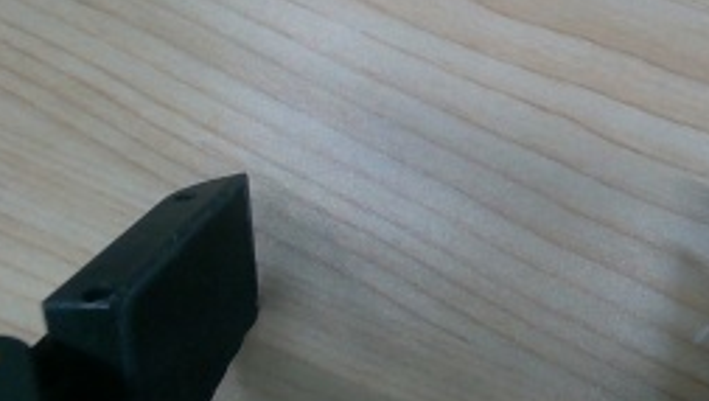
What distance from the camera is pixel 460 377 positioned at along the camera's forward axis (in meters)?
0.095

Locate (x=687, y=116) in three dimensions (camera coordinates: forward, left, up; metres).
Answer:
(0.110, -0.064, 0.016)

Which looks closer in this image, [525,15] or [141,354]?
[141,354]

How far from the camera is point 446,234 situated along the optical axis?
0.348 ft

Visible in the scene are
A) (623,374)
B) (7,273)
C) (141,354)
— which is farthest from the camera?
(7,273)

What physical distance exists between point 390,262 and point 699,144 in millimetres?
62

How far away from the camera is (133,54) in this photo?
13.3cm

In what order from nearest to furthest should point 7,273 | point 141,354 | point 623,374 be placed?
point 141,354, point 623,374, point 7,273

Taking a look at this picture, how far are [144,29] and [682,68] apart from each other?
11.3cm

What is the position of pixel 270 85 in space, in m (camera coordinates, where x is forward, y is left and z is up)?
(0.125, 0.017, 0.023)

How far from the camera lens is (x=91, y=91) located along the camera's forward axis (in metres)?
0.129

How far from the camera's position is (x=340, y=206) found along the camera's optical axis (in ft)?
0.364

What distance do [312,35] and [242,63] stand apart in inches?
0.61

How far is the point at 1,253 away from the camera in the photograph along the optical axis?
0.115 m

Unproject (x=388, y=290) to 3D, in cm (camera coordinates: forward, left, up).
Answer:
(10.3, -0.6, -1.5)

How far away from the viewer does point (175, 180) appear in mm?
118

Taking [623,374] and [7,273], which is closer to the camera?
[623,374]

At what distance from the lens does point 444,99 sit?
119mm

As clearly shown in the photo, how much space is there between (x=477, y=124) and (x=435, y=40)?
0.074 ft

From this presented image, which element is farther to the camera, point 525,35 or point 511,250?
point 525,35

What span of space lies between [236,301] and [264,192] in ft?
0.107

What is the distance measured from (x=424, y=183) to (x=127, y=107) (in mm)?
61

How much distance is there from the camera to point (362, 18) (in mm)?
130
